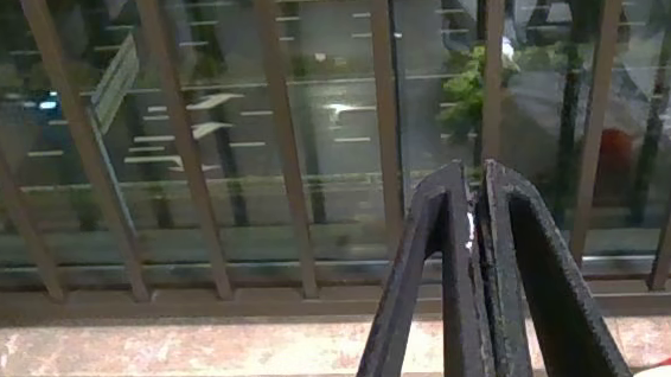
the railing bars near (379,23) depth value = 34.5 inches
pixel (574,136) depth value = 38.2 inches
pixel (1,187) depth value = 42.7 inches
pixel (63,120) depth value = 40.4 inches
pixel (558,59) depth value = 35.5 inches
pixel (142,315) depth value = 47.3 inches
